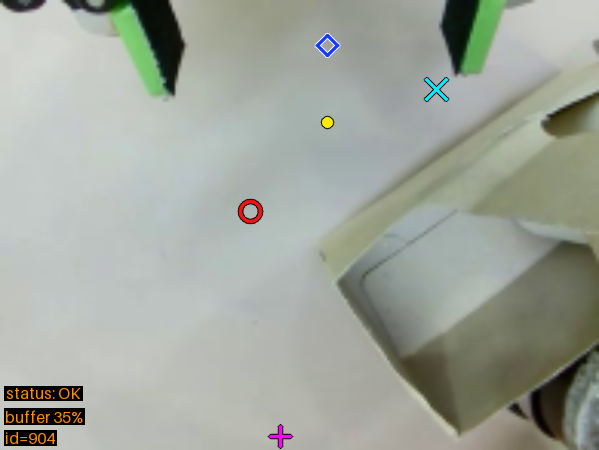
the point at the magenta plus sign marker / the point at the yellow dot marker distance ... 182 mm
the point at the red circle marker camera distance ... 242 mm
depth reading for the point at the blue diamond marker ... 233 mm
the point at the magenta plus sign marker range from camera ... 259 mm
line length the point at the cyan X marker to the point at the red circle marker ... 120 mm
